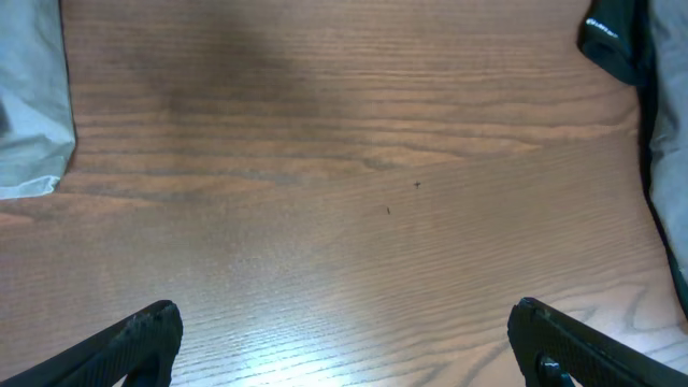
The grey cloth at x=37, y=127 - right of the hand or not? Yes or no?
No
I'm the arm. In my wrist camera, how far is the grey cloth at x=37, y=127 above or below where I'm pointing? Use cm.
Up: 1.2 centimetres
Forward gap along the tool axis between gripper tips and the grey cloth at x=37, y=127? Use cm.
15.1 centimetres
